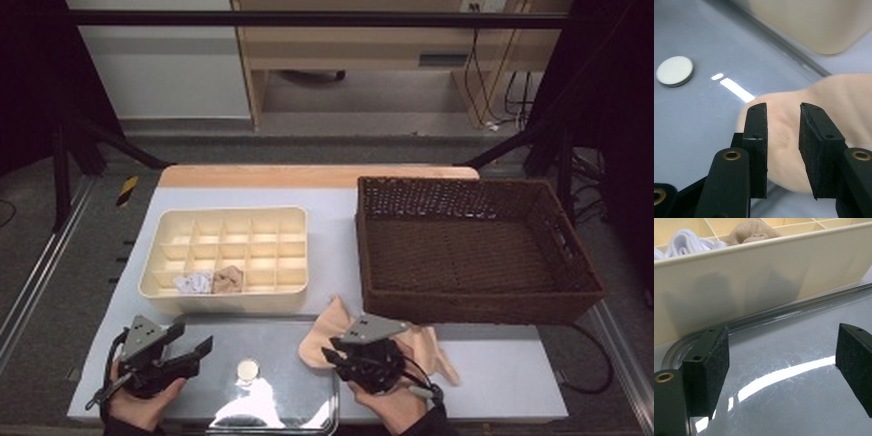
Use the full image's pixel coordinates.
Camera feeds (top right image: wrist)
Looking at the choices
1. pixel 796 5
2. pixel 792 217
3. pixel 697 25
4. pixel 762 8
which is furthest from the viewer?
pixel 697 25

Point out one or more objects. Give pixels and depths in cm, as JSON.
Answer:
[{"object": "beige sock", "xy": [858, 117], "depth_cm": 13.8}]

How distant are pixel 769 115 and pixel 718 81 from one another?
0.066 metres

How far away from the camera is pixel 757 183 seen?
7.0 cm

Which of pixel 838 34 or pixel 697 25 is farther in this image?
pixel 697 25

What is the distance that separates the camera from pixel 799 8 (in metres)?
0.182

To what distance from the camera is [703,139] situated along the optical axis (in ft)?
0.562

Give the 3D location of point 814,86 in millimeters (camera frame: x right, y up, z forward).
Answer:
(39, 17, 162)

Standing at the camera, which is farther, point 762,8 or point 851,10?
point 762,8

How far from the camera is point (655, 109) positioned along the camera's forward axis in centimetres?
19.0

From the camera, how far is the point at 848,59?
0.204m

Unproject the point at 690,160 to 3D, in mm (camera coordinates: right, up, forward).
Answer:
(-54, -38, 163)

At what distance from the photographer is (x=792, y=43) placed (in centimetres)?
21.8

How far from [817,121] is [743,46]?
0.162 m

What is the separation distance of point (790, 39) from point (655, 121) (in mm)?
149

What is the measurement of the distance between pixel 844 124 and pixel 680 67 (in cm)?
15.6

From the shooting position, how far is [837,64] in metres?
0.202

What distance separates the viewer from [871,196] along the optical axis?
0.164 ft
